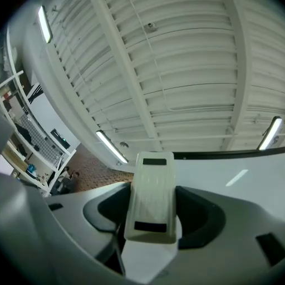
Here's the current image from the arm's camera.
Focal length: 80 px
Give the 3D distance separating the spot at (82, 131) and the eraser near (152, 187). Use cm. 284 cm
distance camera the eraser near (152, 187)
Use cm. 9 cm
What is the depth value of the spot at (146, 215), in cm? 7 cm
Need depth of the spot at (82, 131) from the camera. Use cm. 225 cm
